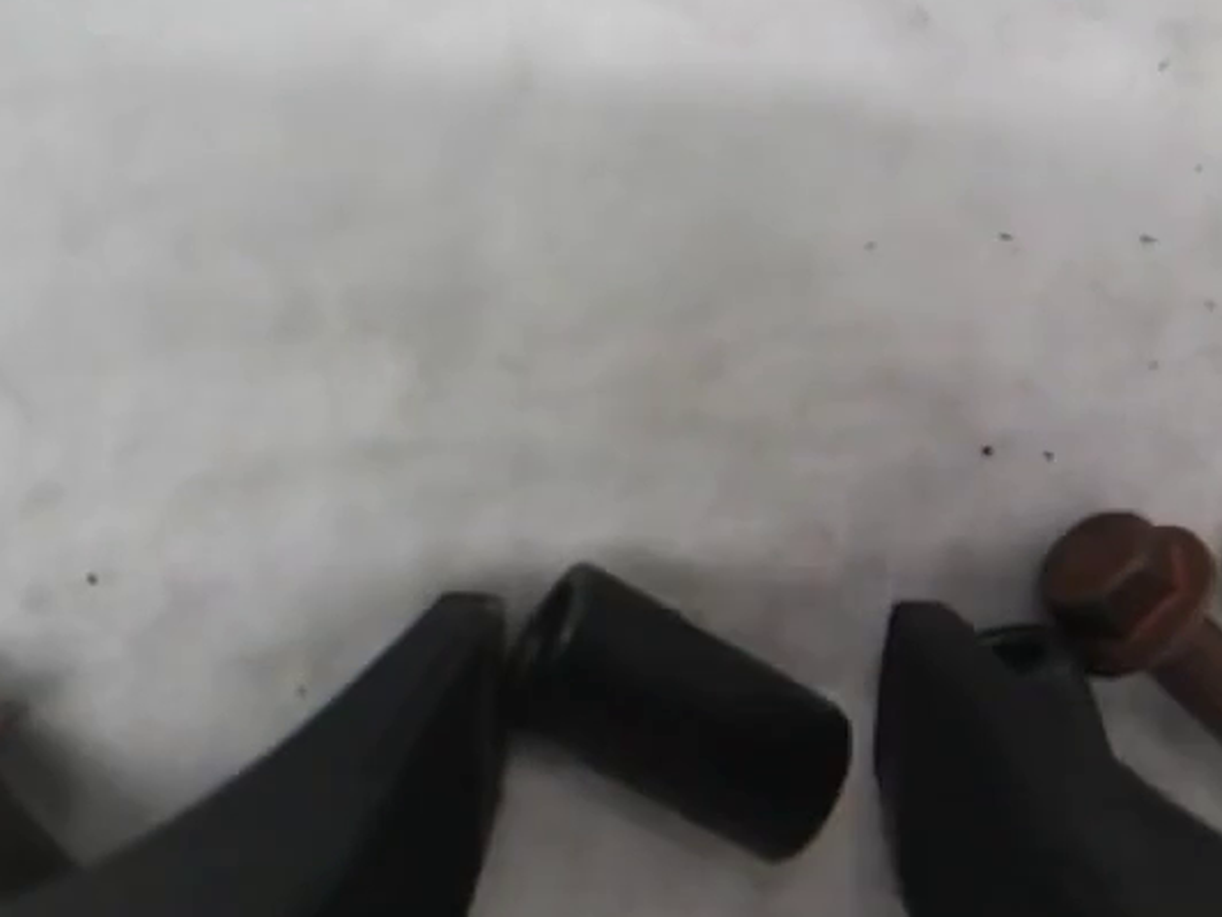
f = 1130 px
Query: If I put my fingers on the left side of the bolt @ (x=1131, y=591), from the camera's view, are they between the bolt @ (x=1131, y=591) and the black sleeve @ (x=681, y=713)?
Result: Yes
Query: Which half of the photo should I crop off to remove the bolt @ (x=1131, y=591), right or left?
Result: Right
